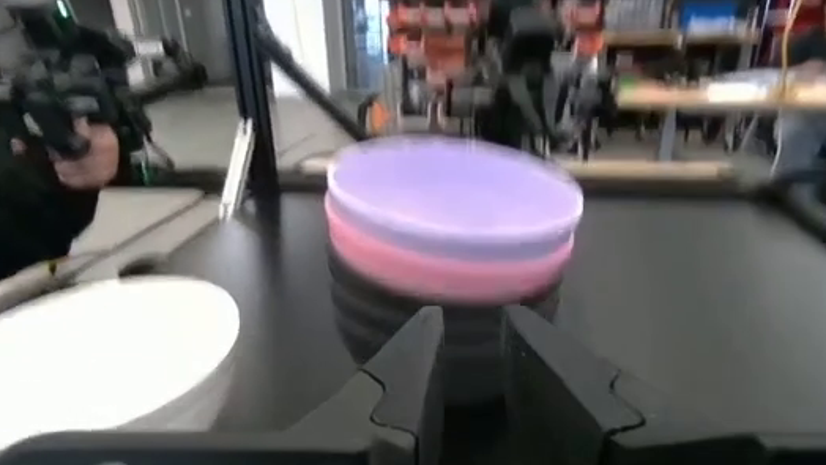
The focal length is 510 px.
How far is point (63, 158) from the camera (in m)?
0.532
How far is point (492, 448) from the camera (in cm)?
29.5
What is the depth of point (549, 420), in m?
0.077
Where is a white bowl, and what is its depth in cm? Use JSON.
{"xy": [92, 360], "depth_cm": 30.5}
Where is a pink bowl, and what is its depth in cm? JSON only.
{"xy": [424, 276], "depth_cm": 24.3}
